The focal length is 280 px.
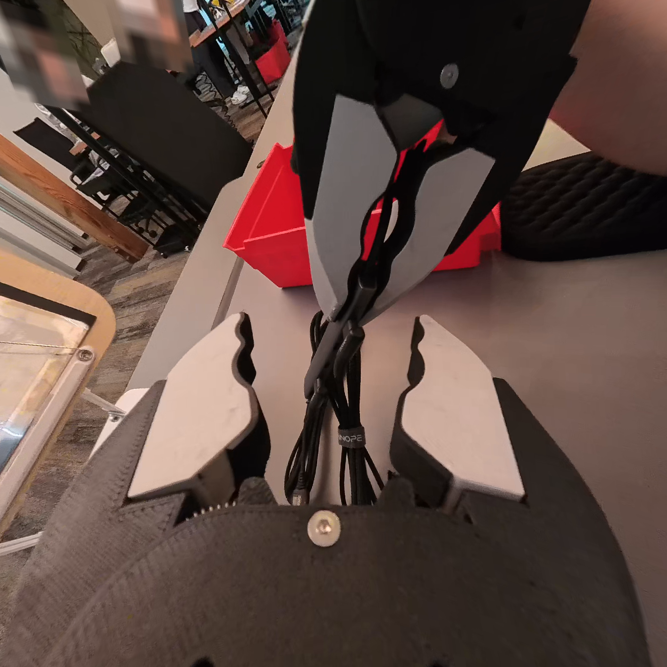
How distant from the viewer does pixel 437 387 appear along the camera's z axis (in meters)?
0.084

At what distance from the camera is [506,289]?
272 mm

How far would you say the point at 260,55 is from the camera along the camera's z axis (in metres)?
3.535

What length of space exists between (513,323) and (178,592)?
0.937 ft

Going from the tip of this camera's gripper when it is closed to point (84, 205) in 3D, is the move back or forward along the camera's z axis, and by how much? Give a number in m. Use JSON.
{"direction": "forward", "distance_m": 2.149}

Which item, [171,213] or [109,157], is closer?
[109,157]

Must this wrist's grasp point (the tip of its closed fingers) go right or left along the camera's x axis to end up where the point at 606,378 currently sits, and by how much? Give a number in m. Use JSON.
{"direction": "right", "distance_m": 0.202}

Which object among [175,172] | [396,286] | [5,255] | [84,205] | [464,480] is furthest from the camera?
[84,205]

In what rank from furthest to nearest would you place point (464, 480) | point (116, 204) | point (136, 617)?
point (116, 204) → point (464, 480) → point (136, 617)

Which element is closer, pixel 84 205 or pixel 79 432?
pixel 79 432

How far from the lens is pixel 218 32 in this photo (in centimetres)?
269.4

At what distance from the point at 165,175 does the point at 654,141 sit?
0.911 meters

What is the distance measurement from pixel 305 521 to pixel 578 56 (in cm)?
27.8

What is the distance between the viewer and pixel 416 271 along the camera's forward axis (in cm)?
13.2

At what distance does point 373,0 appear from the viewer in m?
0.078

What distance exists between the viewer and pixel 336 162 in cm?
10.1

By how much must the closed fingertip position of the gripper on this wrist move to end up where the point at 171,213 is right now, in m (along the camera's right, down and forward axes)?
(-1.051, -0.765, 1.668)

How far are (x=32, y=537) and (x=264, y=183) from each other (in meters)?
0.491

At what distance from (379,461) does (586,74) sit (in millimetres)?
304

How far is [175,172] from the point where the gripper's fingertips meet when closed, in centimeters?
87.2

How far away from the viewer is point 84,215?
2288 millimetres

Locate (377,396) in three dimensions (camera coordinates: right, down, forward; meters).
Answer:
(0.043, 0.061, 0.274)

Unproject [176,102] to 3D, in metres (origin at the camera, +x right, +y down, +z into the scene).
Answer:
(-0.483, -0.711, 0.862)

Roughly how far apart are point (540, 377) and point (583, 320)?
0.201 ft

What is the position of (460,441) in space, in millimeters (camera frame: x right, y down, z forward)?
(31, 27, 69)

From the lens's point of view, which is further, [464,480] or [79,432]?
[79,432]

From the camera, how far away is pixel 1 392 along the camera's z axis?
239 mm
